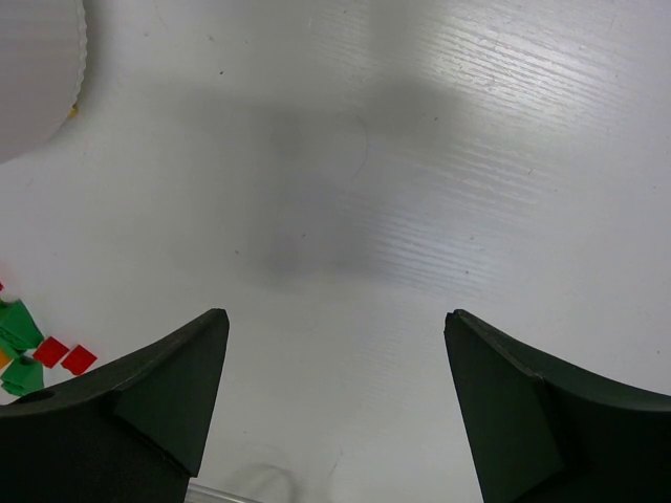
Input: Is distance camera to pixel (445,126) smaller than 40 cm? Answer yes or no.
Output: Yes
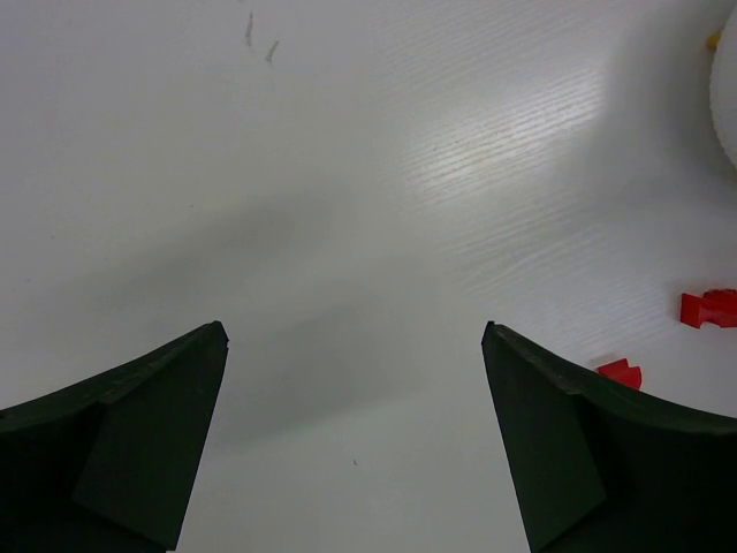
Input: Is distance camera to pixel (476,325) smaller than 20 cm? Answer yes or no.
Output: No
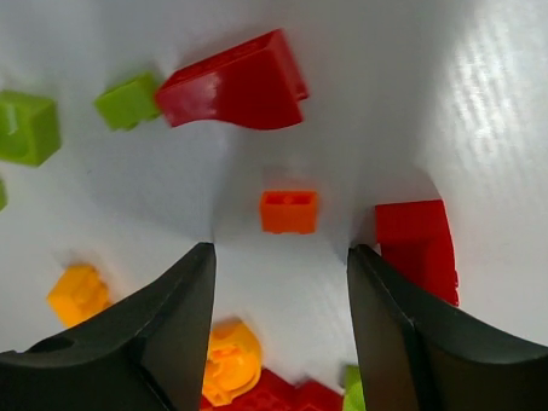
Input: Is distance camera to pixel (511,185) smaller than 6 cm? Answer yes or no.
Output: No
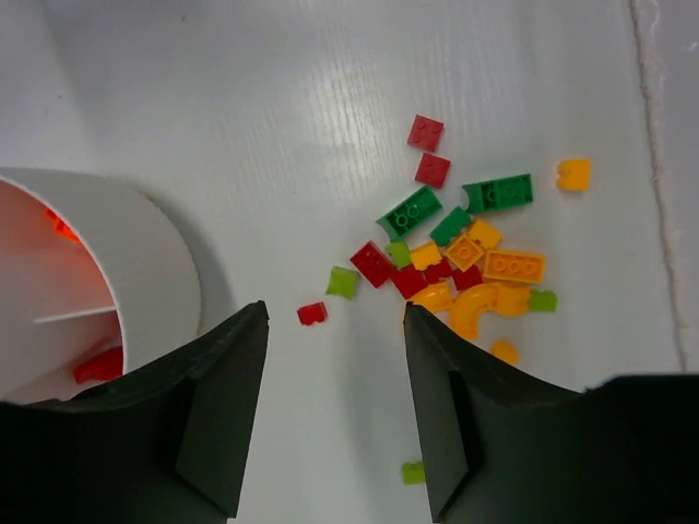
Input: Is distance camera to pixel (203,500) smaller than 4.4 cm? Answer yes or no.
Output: No
